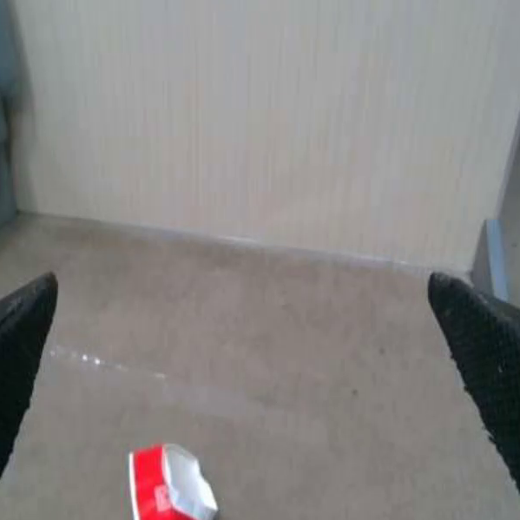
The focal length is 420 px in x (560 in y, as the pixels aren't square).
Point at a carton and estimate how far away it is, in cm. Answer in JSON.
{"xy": [170, 499], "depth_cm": 53.5}
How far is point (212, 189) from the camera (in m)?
1.081
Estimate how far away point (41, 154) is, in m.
1.188
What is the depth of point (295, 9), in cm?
86.7
